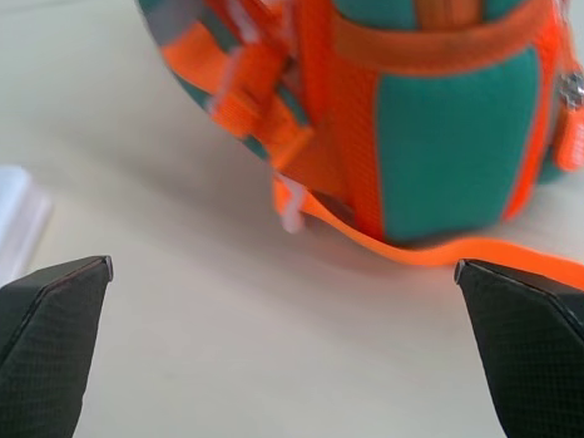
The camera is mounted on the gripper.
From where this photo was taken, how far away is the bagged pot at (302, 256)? Not in view
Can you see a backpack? Yes
